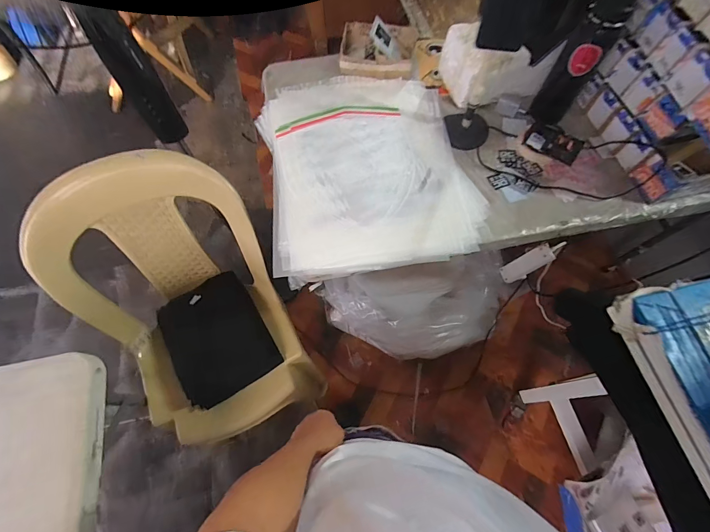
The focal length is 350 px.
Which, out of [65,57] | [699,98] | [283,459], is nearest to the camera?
[283,459]

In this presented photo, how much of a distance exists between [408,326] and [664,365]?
509mm

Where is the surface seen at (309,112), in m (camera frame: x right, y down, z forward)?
(-0.105, -0.356, 0.812)

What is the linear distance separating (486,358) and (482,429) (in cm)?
25.3

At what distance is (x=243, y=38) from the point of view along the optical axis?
221.6 cm

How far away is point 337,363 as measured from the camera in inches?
53.91

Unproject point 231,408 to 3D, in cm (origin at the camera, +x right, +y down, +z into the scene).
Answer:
(-30.9, 35.8, 87.5)

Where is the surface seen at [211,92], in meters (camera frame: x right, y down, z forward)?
(-0.812, -0.981, 1.975)

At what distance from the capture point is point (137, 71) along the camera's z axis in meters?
0.709

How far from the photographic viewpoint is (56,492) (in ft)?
1.722

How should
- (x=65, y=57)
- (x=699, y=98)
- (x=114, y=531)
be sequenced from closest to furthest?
(x=699, y=98)
(x=114, y=531)
(x=65, y=57)

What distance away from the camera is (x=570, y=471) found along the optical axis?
117.0 cm

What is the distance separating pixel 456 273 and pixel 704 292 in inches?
21.60

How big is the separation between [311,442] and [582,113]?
94.1 cm

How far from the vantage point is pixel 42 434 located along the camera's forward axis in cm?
57.0

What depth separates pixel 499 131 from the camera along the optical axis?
81.0 centimetres

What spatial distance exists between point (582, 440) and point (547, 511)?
319 mm

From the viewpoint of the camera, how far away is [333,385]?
1310 millimetres

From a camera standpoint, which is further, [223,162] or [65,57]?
[65,57]

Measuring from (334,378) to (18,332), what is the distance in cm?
137.8

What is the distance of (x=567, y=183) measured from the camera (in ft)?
2.500

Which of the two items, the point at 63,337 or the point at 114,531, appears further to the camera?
the point at 63,337

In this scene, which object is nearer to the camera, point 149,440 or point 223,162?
point 149,440
